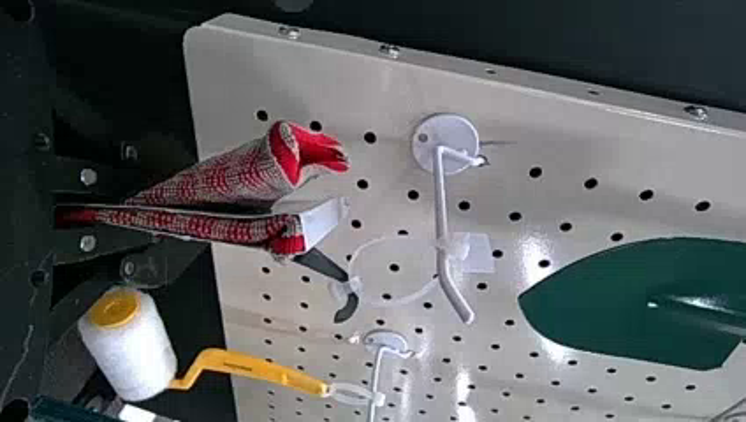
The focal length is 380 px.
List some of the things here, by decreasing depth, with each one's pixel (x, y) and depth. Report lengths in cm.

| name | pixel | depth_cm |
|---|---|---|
| white metal hook | [379, 341] | 29.4 |
| white pegboard | [576, 169] | 19.4 |
| white metal hook | [444, 145] | 19.2 |
| dark green pointed tool | [678, 301] | 13.0 |

